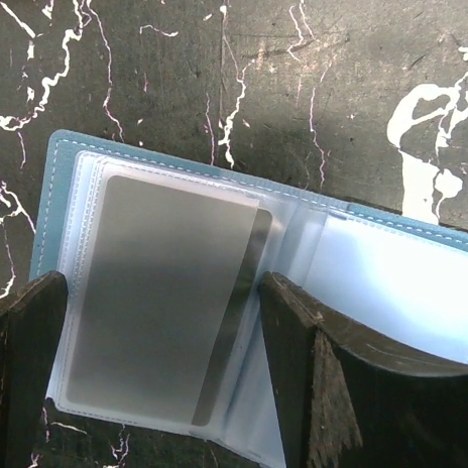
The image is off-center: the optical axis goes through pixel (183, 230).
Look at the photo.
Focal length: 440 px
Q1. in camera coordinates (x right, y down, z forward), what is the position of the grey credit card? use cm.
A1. (-0.3, 0.9, 15.2)

